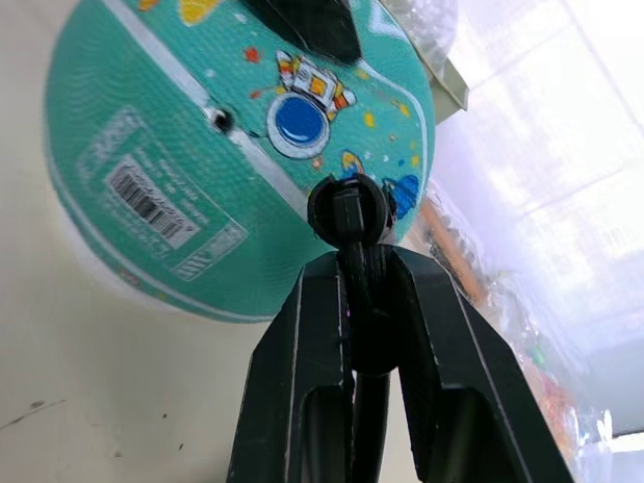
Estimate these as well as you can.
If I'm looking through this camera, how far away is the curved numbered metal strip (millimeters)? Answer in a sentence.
I can't tell, because I don't see any curved numbered metal strip.
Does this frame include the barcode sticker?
yes
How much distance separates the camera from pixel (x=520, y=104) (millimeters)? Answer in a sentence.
That's 678mm.
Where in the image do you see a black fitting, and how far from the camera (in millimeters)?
(x=349, y=214), 95mm
